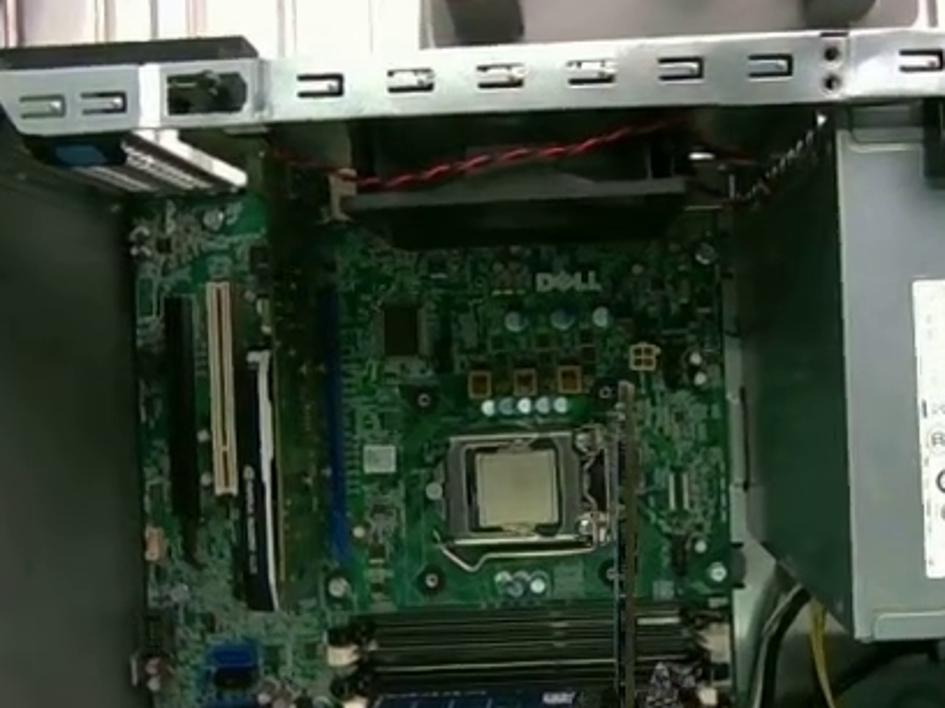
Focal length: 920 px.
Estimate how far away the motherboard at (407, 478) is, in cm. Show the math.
Actual span ≈ 24.2 cm
Edges: (144, 481), (728, 475)
Apparent span = √((728 - 144)² + (481 - 475)²) = 584 px
Depth = focal length × actual span / apparent span = 920 × 24.2 / 584 = 38.1 cm
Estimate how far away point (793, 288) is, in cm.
29.2
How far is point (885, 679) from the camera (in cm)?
39.0
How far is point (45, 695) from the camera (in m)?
0.304
